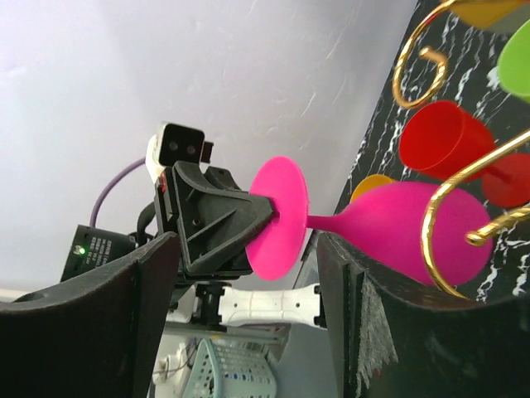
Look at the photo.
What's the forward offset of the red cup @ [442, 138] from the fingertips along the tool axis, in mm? 229 millimeters forward.
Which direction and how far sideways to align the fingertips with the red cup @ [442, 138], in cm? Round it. Just about 23 centimeters to the right.
